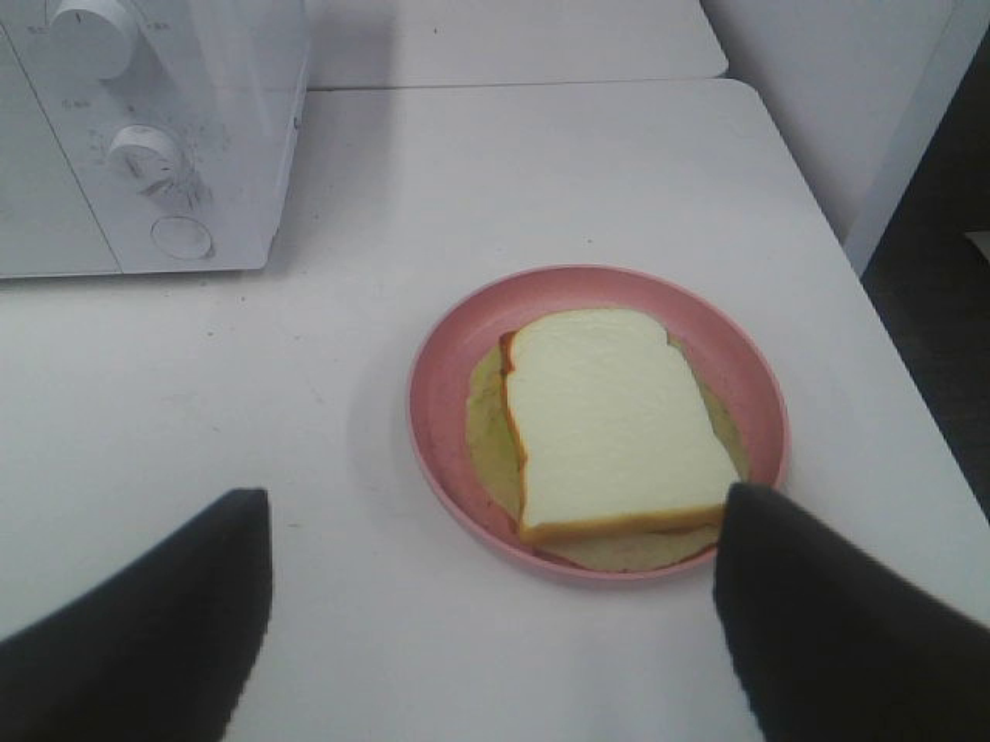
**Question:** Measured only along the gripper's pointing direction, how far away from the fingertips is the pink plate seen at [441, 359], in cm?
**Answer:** The pink plate seen at [441, 359] is 31.8 cm ahead.

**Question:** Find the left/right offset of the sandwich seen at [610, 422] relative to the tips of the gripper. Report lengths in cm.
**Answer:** It comes to 6.4 cm to the right.

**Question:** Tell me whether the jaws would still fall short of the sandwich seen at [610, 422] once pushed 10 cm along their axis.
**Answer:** Yes.

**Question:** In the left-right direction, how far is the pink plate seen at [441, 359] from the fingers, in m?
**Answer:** For the pink plate seen at [441, 359]: 0.024 m to the left.

